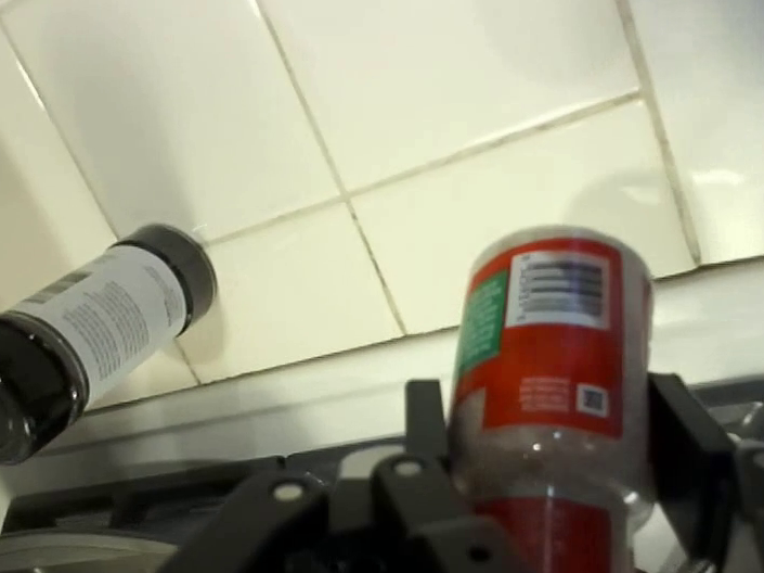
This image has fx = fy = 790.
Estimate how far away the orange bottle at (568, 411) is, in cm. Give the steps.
Actual size ≈ 3.7 cm
Endpoints: (449, 413), (648, 410)
Size in the image = √((648 - 449)² + (413 - 410)²) = 199 px
Distance from the camera = focal length × actual size / size in the image = 790 × 3.7 / 199 = 14.7 cm
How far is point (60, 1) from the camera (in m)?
0.30
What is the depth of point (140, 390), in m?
0.38
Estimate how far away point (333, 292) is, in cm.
31.9
